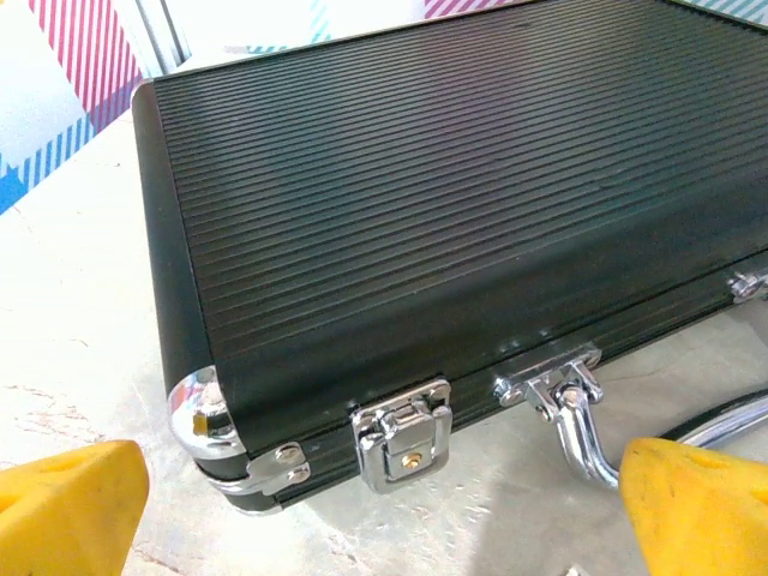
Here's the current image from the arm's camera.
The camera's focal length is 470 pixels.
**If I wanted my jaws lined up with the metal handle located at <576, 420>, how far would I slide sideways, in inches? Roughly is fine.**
2 inches to the right

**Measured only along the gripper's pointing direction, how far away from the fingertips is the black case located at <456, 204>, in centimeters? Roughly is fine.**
7 centimeters

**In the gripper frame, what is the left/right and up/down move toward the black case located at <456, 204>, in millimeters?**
24 millimeters to the right, 32 millimeters up

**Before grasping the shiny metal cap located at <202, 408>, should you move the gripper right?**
no

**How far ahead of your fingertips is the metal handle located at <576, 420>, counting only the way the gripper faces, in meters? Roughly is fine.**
0.04 meters

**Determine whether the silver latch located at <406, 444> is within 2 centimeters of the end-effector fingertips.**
no

